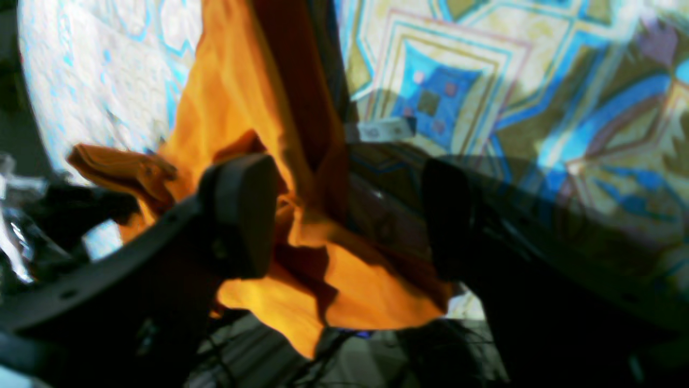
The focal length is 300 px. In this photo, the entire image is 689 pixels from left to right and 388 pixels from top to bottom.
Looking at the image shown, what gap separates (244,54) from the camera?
0.112 meters

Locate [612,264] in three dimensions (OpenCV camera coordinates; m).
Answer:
(0.085, 0.022, 0.093)

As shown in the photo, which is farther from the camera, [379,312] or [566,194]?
[379,312]

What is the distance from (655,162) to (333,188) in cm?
11.2

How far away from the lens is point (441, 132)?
11.5cm

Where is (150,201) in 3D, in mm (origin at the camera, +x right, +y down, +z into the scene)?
(-182, 6, 277)

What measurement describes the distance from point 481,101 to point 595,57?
3.1 cm

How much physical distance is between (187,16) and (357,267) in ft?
0.643

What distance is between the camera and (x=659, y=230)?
84 millimetres

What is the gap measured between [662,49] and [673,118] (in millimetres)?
18

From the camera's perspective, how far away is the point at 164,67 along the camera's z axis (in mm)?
230

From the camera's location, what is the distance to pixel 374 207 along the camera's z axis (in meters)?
0.143

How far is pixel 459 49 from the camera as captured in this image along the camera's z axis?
10.3 cm

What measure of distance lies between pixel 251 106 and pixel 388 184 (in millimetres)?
68

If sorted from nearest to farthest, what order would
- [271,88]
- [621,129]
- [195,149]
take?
1. [621,129]
2. [271,88]
3. [195,149]

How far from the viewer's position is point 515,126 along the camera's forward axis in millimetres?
99

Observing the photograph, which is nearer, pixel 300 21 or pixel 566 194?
pixel 566 194

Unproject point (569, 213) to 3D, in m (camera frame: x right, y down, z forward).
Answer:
(0.074, 0.006, 0.096)

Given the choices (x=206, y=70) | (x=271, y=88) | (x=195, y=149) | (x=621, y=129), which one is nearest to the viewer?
(x=621, y=129)

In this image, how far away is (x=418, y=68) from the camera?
11.3cm

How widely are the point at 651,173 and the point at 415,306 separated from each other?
0.088 m

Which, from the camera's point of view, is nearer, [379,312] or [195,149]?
[379,312]

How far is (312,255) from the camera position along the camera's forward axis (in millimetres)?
164
